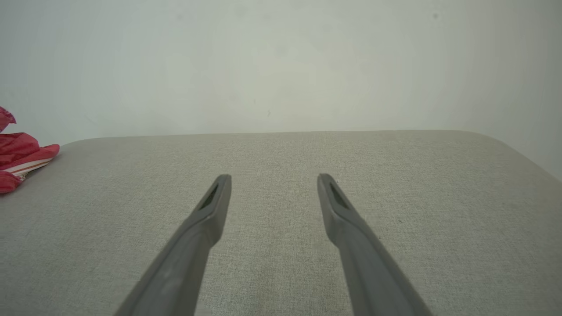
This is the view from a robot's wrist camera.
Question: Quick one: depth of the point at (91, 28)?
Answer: 511 mm

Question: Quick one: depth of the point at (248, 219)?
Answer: 242 mm

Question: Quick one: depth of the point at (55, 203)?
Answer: 297 mm

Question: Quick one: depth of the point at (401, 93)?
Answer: 511 mm

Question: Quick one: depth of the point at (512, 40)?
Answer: 428 mm

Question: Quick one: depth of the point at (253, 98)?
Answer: 560 mm

